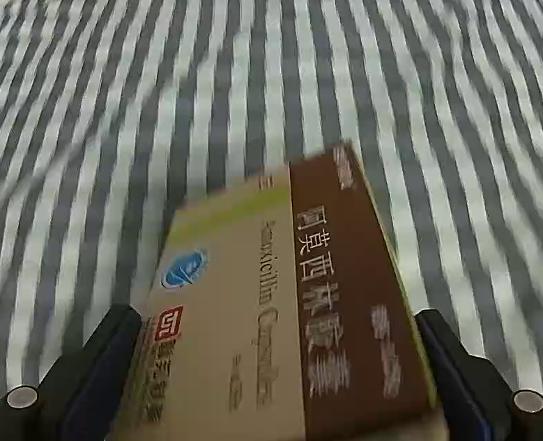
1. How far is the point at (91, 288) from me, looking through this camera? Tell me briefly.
From where the picture was taken, the point at (91, 288) is about 0.168 meters away.
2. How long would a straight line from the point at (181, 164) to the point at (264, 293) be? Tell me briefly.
The real-world distance between the point at (181, 164) and the point at (264, 293) is approximately 0.110 meters.
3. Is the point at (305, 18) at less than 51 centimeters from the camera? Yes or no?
yes
